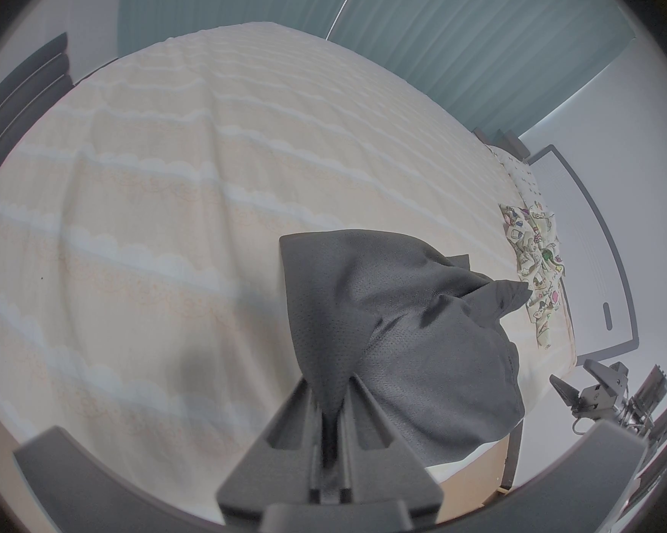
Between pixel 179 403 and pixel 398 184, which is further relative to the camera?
pixel 398 184

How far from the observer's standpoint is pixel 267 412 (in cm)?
9.3

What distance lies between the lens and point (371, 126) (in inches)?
11.06

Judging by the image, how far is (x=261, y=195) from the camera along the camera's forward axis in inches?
5.75

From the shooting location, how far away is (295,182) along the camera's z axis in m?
0.165

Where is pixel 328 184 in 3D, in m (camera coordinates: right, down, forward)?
(-0.004, -0.079, 0.182)

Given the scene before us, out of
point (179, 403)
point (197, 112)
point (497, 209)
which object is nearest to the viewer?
point (179, 403)

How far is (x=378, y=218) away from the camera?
0.193 m

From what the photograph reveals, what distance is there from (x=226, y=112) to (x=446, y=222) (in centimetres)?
31.2

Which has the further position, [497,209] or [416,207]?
[497,209]

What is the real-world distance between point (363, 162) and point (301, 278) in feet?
0.597

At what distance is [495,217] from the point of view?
415mm

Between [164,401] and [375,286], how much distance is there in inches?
5.87

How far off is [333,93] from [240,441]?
455 millimetres

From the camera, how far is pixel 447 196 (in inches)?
11.75

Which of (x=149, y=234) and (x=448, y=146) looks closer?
(x=149, y=234)

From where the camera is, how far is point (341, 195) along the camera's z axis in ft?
0.602

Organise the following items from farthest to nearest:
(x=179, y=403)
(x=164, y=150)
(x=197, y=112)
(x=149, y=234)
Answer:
(x=197, y=112)
(x=164, y=150)
(x=149, y=234)
(x=179, y=403)

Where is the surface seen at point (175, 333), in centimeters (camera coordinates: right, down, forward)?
(-8.8, 3.7, 8.8)

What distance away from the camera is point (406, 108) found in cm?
44.9

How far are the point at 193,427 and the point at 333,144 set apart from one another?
0.919 ft

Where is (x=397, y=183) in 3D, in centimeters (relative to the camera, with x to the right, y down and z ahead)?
(8.3, -10.7, 23.8)

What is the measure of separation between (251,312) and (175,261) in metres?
0.058
